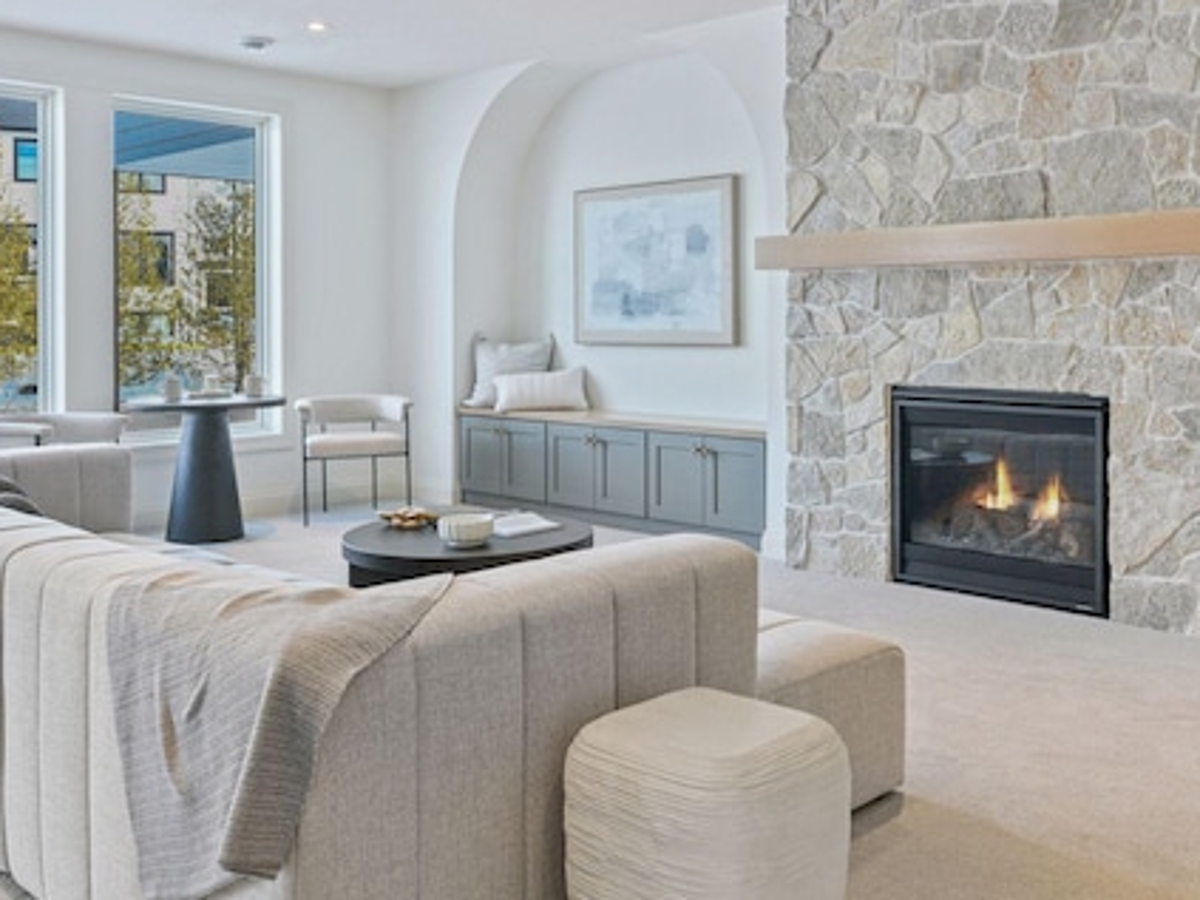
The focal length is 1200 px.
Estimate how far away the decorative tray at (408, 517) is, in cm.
399.4
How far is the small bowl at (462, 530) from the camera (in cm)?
369.1
